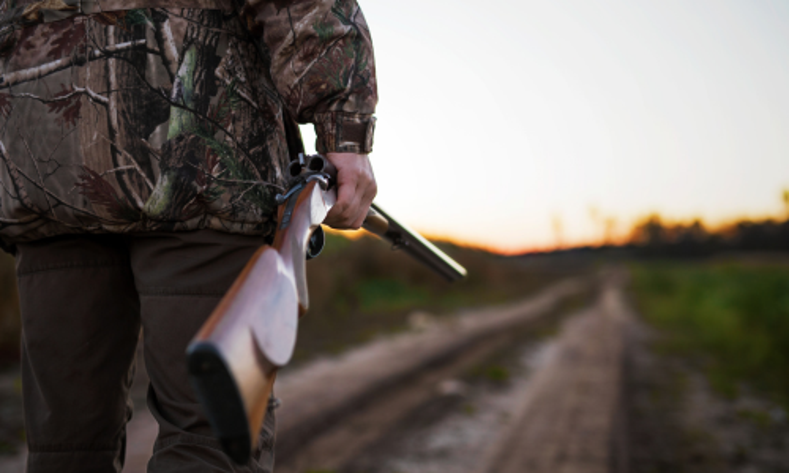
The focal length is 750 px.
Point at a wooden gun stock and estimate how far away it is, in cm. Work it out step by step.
Pixel: (275, 308)
Edge pixels: (209, 418), (332, 169)
Apparent span = √((332 - 209)² + (418 - 169)²) = 278 px
True span ≈ 34.0 cm
Depth = focal length · true span / apparent span = 750 · 34.0 / 278 = 91.7 cm
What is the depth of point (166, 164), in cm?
116.9
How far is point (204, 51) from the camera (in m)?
1.191
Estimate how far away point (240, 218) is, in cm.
120.1
